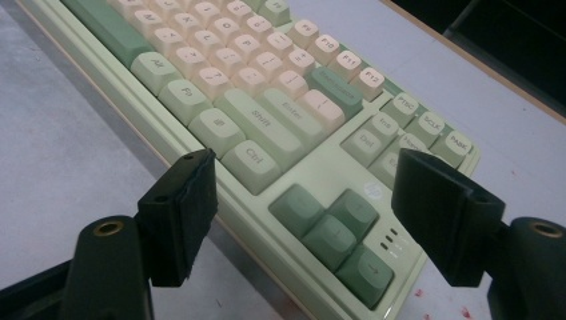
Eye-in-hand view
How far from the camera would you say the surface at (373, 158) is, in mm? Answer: 155 millimeters
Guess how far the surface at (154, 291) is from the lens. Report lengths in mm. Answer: 111 millimeters
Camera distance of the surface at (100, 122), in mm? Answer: 148 millimeters
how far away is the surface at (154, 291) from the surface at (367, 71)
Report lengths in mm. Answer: 167 millimeters
